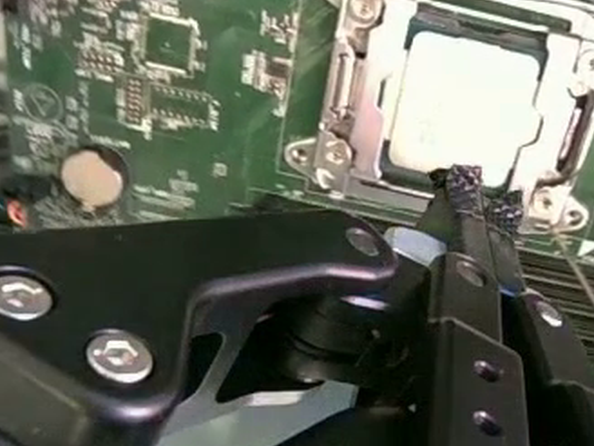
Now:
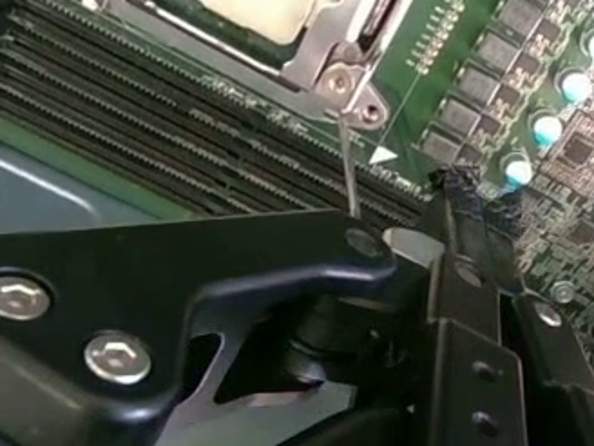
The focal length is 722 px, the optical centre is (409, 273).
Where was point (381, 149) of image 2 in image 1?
[586, 242]
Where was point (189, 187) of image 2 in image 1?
hidden
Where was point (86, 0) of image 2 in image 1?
[330, 193]
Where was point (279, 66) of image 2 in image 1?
hidden
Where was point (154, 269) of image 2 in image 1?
on the gripper
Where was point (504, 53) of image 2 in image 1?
out of view
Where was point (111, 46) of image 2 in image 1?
hidden
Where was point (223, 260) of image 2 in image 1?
on the gripper
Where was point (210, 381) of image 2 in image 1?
on the gripper
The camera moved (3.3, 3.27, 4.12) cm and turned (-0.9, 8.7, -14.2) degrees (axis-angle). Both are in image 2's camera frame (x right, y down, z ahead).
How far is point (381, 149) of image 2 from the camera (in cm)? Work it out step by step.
Match in image 1: (586, 242)
Lens distortion: small
Corrected for the turn = (586, 242) rotated by (0.9, -8.7, 14.2) degrees = (478, 262)
Shift in y = 262 − 149 = 113 px
Pixels from centre = 262 − 273 = -11 px
Depth = (focal length × move down − pixels from centre × move ahead) / shift = (722 × 3.27 − (-11) × 4.12) / 113 = (2360.94 − (-45.32)) / 113 = 2406.26 / 113 = 21.3 cm
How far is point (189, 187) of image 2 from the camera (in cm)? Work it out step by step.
Match in image 1: hidden, so can't triangulate
Depth ≈ 21.8 cm
